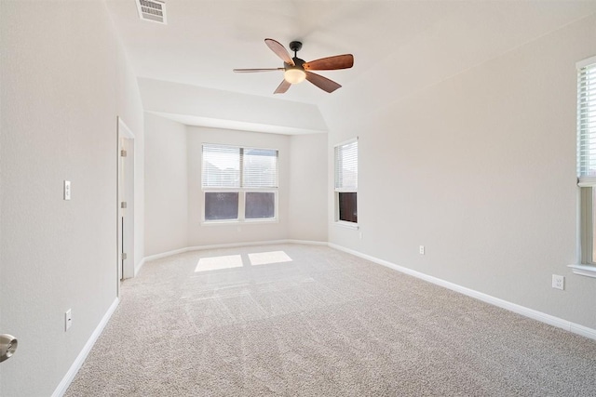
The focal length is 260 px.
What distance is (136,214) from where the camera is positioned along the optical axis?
3.85 metres

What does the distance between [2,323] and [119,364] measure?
0.97 meters

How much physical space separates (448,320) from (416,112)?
104 inches

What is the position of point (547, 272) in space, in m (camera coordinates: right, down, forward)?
(2.23, 0.67, 2.36)

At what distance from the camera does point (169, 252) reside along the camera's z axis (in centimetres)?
498

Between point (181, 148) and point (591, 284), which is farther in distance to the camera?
point (181, 148)

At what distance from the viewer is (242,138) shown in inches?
229

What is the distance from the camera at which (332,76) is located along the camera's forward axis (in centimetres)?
405

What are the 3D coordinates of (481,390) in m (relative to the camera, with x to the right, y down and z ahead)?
(1.09, 1.14, 1.56)

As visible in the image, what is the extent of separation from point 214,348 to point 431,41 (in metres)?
3.73

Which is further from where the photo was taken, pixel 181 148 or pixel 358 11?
pixel 181 148

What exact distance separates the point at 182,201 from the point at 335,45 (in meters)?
3.98

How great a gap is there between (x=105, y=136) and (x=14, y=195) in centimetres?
146

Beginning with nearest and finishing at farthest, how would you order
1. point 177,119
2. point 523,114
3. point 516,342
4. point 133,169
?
point 516,342 → point 523,114 → point 133,169 → point 177,119

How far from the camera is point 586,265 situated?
2160 mm

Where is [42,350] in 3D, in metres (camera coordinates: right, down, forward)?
(-1.34, 0.80, 1.38)

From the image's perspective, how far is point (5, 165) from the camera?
1098 mm

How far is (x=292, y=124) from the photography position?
5410 mm

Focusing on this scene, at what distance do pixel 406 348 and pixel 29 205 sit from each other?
2498mm

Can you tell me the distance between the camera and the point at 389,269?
4.09 meters

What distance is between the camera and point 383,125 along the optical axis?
4.27 meters

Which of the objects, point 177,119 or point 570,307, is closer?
point 570,307

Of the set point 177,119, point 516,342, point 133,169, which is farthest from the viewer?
point 177,119
